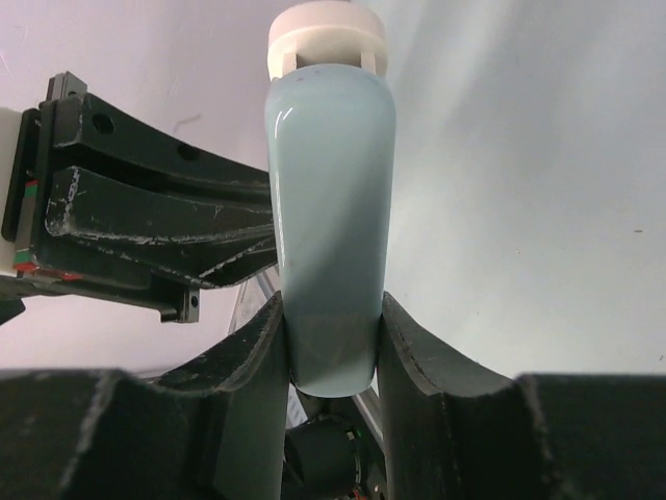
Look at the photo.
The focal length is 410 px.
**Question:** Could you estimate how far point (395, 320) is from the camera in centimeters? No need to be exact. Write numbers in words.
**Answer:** Eleven centimetres

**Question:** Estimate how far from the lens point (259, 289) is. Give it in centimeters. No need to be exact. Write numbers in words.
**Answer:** Fifty-six centimetres

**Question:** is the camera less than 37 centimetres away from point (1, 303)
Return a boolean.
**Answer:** True

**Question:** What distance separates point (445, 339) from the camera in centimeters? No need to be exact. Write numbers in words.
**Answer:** Twenty-eight centimetres

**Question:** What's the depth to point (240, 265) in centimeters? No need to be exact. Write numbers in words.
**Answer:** Twenty centimetres

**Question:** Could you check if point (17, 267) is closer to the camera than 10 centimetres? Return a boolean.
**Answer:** False

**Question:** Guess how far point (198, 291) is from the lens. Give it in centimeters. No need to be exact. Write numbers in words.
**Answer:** Twenty centimetres

